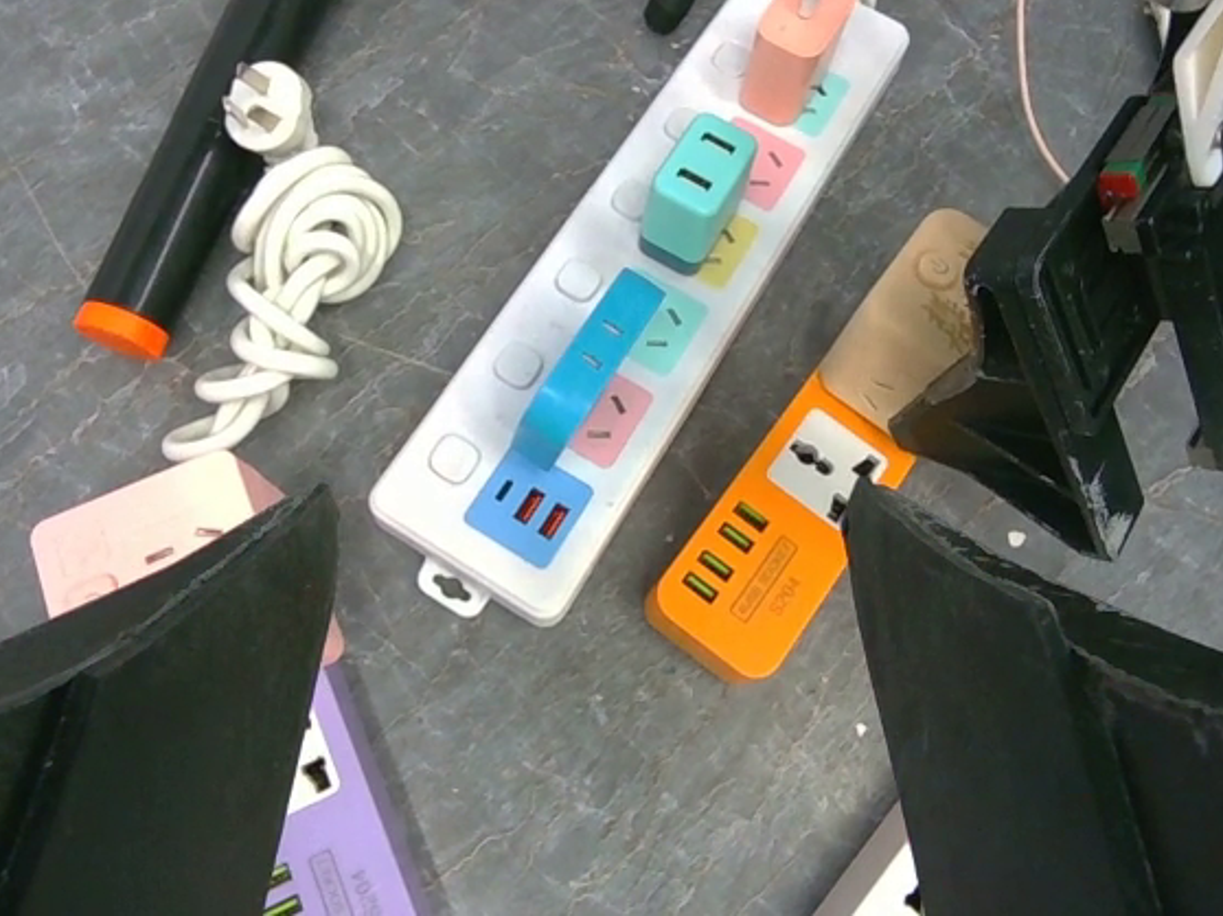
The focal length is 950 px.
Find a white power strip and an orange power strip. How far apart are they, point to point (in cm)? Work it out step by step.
White power strip: at (439, 472), depth ≈ 33.1 cm
Orange power strip: at (737, 597), depth ≈ 32.3 cm
Difference in the image plane ≈ 11.1 cm
Depth difference = 33.1 - 32.3 = 0.8 cm
Straight-line distance = sqrt(difference in the image plane^2 + depth difference^2) = sqrt(11.1^2 + 0.8^2) = 11.1 cm
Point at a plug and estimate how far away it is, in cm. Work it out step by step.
Location: (266, 104)
Edges: (260, 62), (273, 155)
Size in pixels = sqrt((273 - 260)^2 + (155 - 62)^2) = 94 px
Real size ≈ 3.6 cm
Depth = focal length * real size / size in pixels = 950 * 3.6 / 94 = 36.4 cm
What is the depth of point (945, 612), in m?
0.107
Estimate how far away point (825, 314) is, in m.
0.398
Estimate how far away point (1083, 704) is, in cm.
7.7
